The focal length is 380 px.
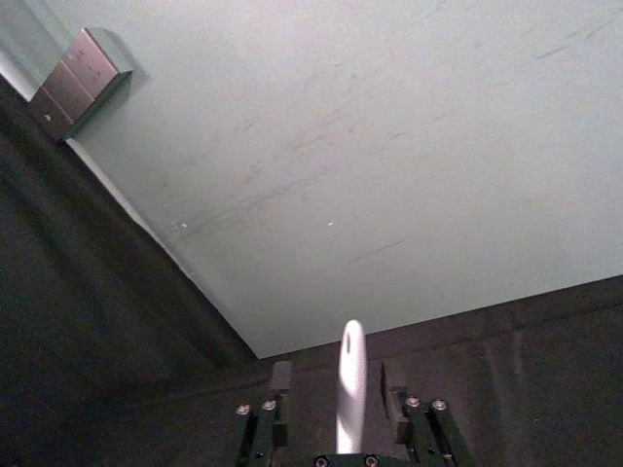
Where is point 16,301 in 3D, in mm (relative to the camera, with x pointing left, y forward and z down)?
(592, 761, 135)

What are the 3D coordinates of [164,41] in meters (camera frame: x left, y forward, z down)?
(0.255, 0.663, -0.337)

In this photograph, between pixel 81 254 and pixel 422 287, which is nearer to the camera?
pixel 422 287

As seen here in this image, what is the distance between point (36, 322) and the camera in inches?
30.76

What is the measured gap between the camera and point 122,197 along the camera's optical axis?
34.85 inches

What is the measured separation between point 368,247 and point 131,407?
52.2 centimetres

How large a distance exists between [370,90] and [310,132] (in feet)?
0.42

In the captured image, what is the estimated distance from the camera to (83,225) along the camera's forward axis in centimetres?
84.2

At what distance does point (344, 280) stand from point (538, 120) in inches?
18.30

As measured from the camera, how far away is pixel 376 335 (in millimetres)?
448

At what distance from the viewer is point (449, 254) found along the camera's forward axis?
2.380 feet

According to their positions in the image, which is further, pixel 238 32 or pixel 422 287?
pixel 422 287

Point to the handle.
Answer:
[350, 374]

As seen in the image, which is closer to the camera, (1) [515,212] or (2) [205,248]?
(1) [515,212]

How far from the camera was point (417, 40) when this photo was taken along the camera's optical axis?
555 mm

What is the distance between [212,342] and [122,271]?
281mm

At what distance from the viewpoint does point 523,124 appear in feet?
1.88

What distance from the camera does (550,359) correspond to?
0.30 metres
